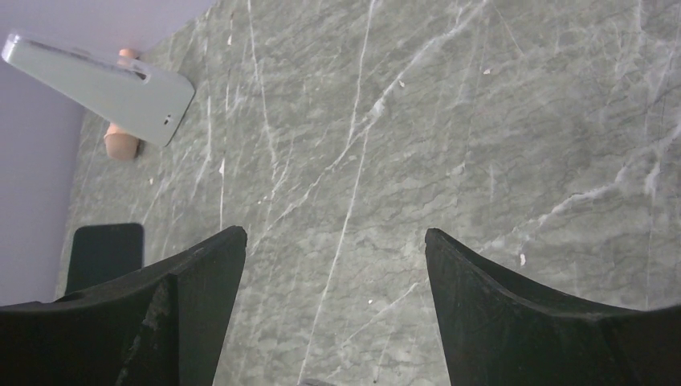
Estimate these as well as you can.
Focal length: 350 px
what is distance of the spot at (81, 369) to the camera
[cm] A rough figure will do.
roughly 6 centimetres
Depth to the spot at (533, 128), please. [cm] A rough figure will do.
roughly 26 centimetres
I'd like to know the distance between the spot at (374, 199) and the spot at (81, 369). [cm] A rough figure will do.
roughly 27 centimetres
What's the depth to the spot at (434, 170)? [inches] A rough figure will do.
roughly 12 inches
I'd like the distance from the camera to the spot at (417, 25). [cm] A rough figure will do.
roughly 33 centimetres
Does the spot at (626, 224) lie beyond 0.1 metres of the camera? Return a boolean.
true
